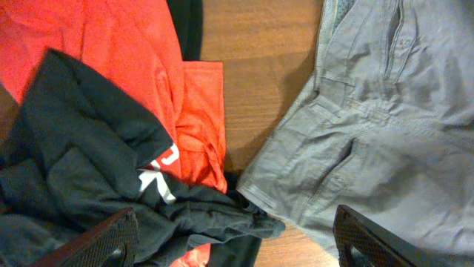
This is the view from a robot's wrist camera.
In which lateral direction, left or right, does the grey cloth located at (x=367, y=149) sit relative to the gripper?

Right.

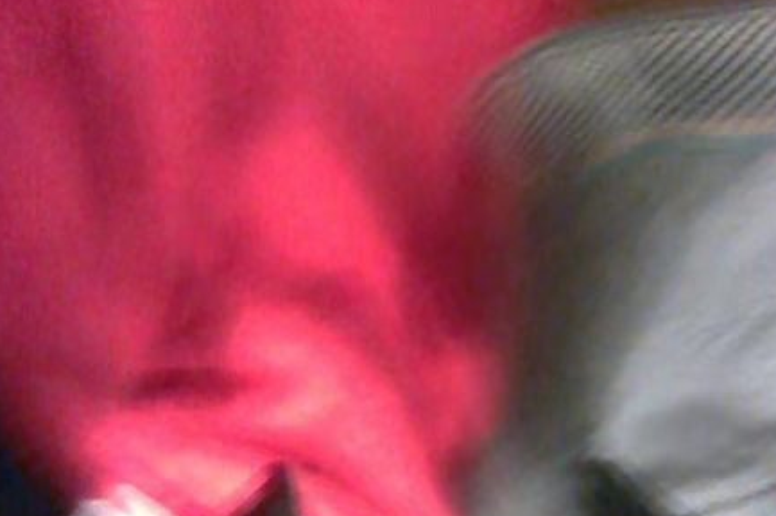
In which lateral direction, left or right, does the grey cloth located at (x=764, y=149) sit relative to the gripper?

Right.

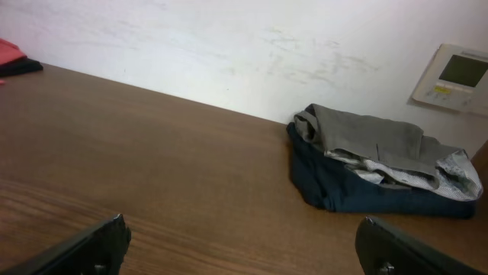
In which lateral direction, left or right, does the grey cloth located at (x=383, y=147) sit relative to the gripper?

Right.

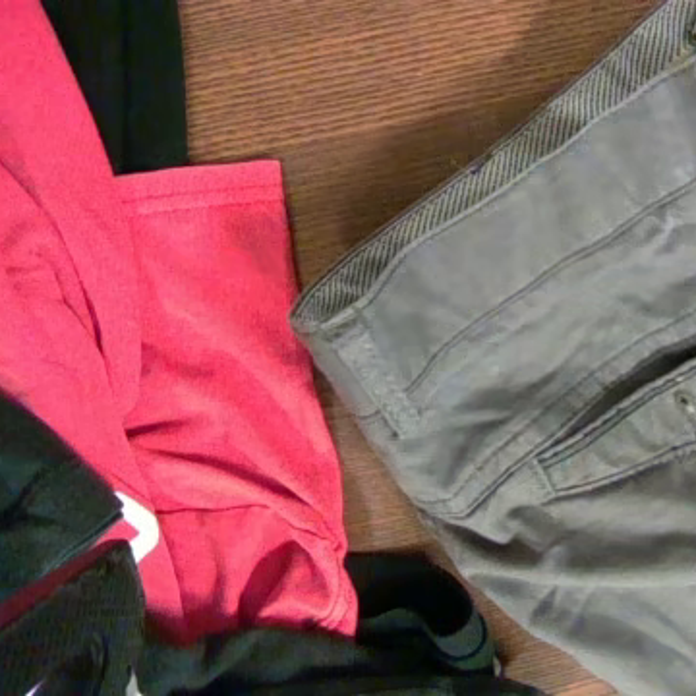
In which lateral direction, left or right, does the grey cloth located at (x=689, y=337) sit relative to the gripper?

Right.

